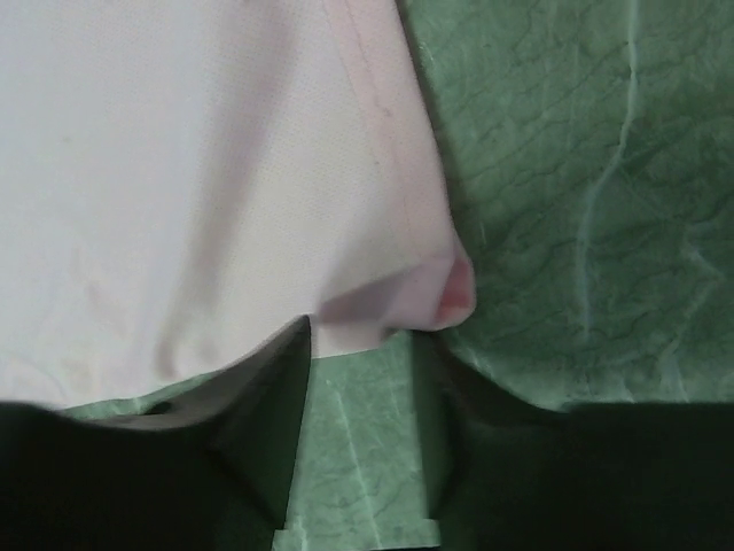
> closest to cam between pixel column 227, row 82 and pixel column 647, row 52?
pixel column 647, row 52
> closest to cam between pixel column 218, row 510 and pixel column 79, row 51?
pixel column 218, row 510
> closest to cam between pixel column 349, row 524 and pixel column 366, row 281?
pixel column 366, row 281
> Pixel column 437, row 57 — depth in inches? Leave out the unit.
4.5
